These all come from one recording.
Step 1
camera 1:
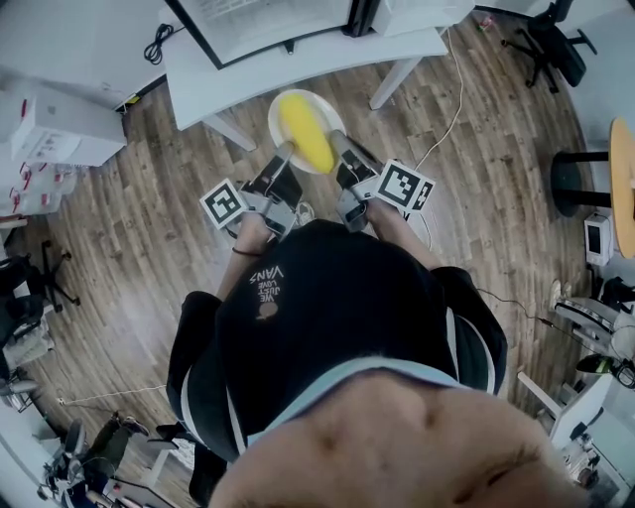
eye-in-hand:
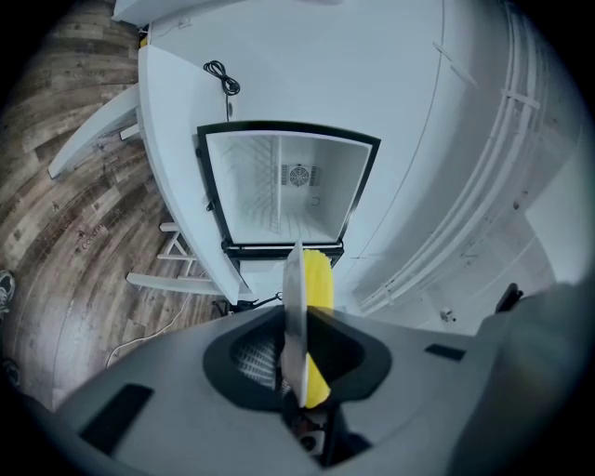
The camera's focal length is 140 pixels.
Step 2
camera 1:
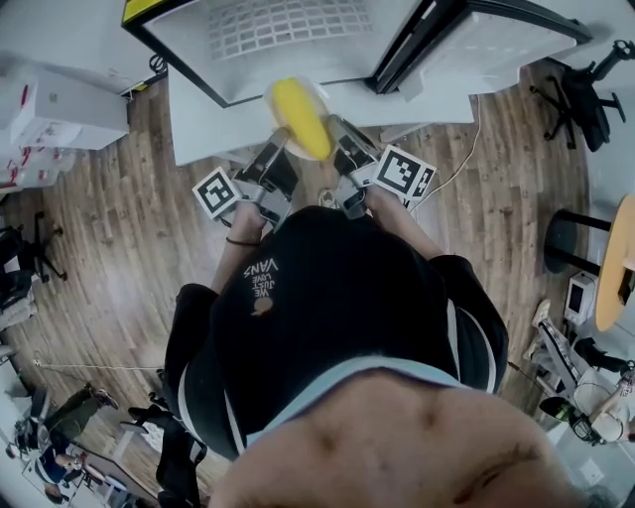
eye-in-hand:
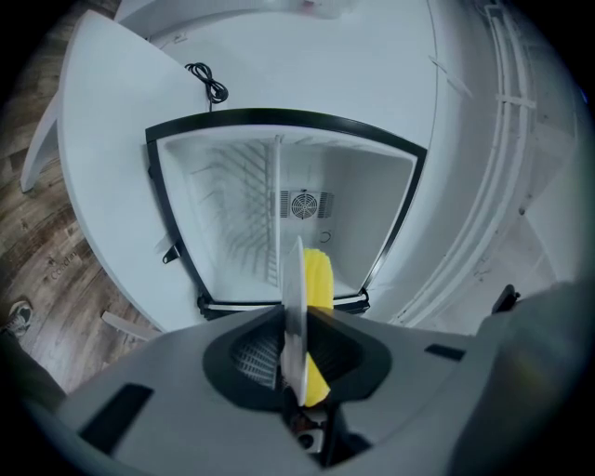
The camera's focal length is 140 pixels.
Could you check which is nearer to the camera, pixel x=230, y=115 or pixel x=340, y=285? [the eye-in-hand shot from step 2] pixel x=230, y=115
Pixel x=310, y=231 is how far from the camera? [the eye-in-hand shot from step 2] 0.492 meters
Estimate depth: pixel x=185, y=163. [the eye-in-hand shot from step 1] 0.250 meters
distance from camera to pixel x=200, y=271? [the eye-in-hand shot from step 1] 1.456 meters
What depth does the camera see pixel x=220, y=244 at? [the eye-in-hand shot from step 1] 0.495 meters
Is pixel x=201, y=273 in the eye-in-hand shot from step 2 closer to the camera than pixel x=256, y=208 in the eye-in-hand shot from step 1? yes
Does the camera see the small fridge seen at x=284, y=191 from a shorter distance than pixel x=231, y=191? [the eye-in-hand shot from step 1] no
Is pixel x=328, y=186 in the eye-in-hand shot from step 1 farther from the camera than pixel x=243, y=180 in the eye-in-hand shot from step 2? yes
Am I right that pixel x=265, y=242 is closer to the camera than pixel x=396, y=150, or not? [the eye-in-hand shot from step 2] no
